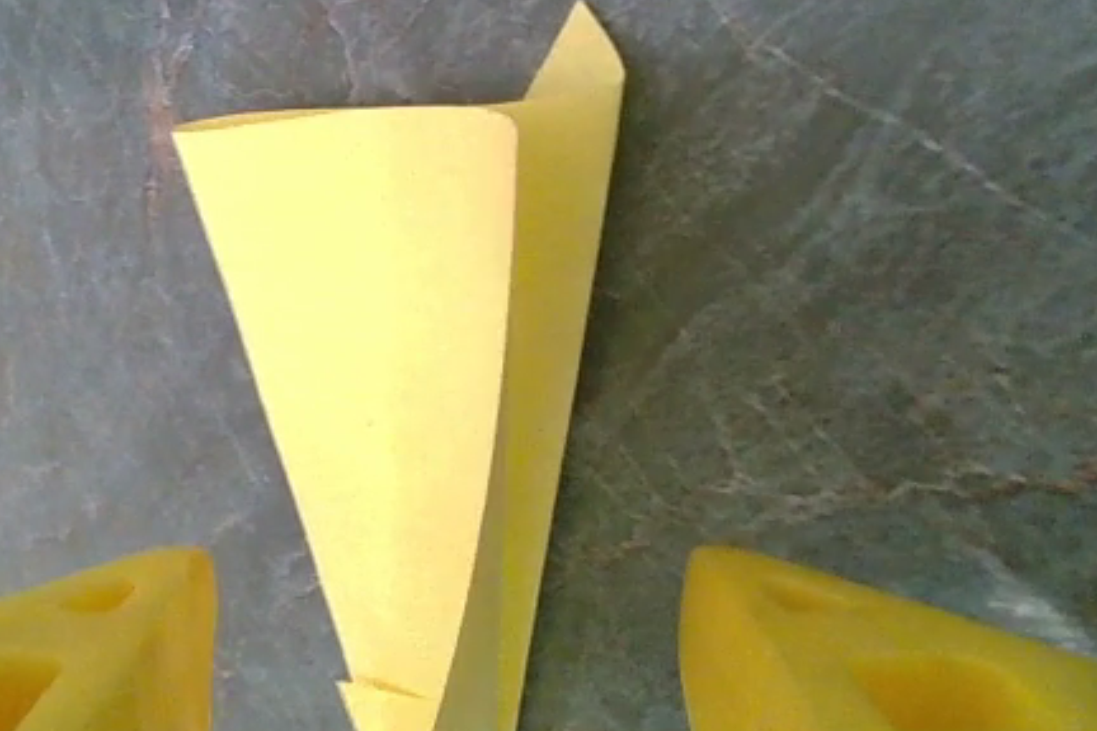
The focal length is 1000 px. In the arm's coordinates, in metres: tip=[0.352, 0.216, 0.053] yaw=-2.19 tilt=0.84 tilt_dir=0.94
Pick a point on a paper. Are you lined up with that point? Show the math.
Paper: pixel (405, 250)
Spot straight below the gripper: (675, 442)
Gap right in the image ≈ -0.042 m
Gap up in the image ≈ 0.011 m
Image right, in the arm's axes = (cos(yaw), sin(yaw)) = (cos(-2.19), sin(-2.19)) = (-0.580, -0.814)
Image up, in the arm's axes = (-sin(yaw), cos(yaw)) = (0.814, -0.580)
Move = gap right × image right + gap up × image up = -0.042 × (-0.580, -0.814) + 0.011 × (0.814, -0.580) = (0.033, 0.028) m
Target = tip + move = (0.352, 0.216) + (0.033, 0.028) = (0.385, 0.244) m
Length of the move = √(0.033² + 0.028²) = 0.043 m
Lined up (within 0.02 m)? 0.043 ≥ 0.02, so no
